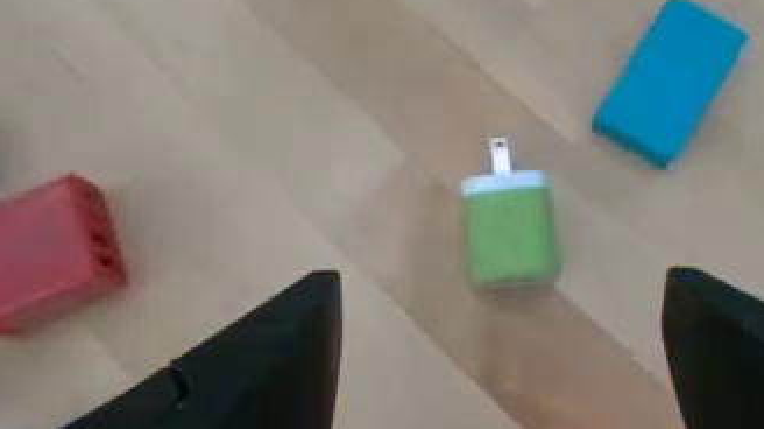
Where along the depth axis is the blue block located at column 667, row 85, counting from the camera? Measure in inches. The blue block located at column 667, row 85 sits about 11.6 in away.
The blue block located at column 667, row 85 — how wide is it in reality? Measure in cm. My estimate is 3.5 cm.
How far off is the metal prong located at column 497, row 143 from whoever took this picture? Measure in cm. 30.7 cm or so.
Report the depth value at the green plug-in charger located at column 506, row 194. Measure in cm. Its depth is about 27.0 cm.
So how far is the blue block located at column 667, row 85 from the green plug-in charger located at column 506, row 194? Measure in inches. Around 3.2 in.
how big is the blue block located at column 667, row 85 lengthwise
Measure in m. 0.063 m.
